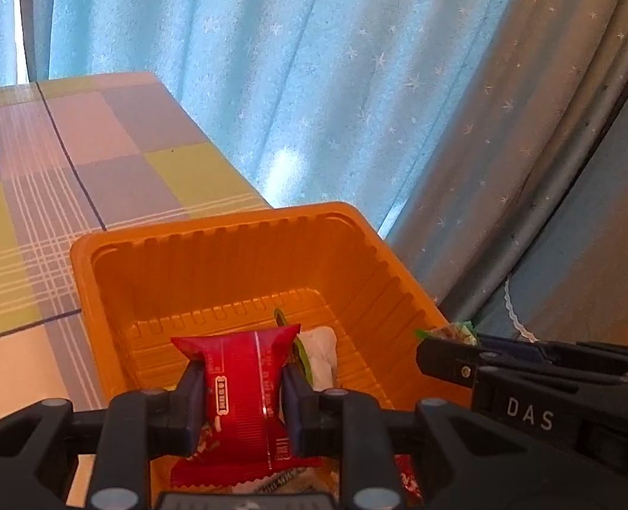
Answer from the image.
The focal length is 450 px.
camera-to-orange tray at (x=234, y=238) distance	30.3 cm
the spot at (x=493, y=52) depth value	82.9 cm
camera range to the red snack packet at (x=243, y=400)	13.4 cm
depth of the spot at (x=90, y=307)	21.4 cm
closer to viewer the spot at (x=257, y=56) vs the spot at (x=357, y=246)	the spot at (x=357, y=246)
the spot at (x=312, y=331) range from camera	31.5 cm
